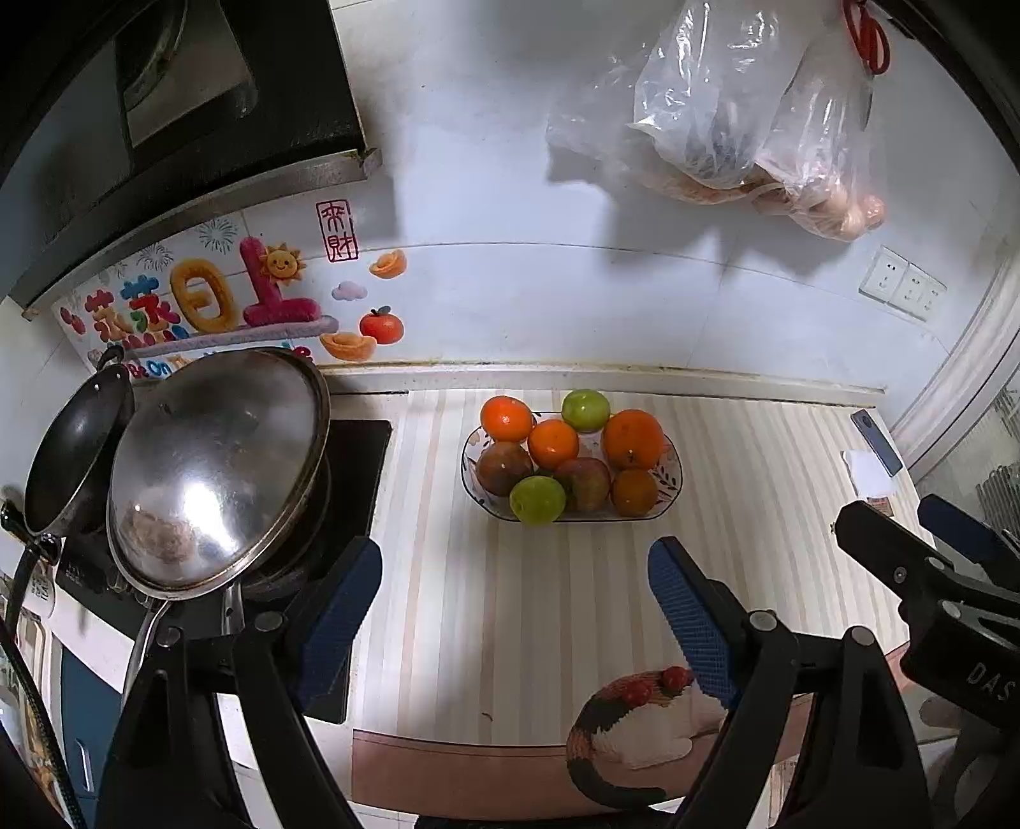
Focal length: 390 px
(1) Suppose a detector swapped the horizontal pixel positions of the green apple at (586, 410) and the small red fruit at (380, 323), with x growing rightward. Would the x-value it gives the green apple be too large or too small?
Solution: too small
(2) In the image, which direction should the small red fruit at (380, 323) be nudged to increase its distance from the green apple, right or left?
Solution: left
